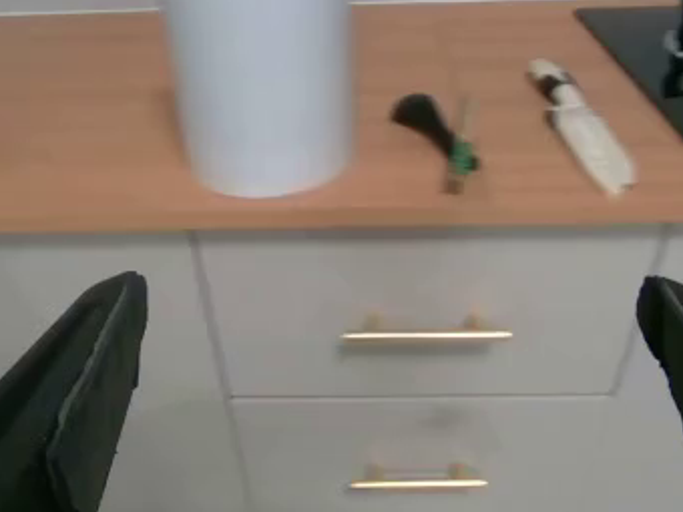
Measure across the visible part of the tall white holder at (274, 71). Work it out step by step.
Physical size ≈ 12.7 cm
Edges: (176, 75), (351, 68)
Size in the image = √((351 − 176)² + (75 − 68)²) = 175 px
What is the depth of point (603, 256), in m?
0.52
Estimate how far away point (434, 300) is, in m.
0.56
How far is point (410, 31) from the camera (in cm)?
79.4
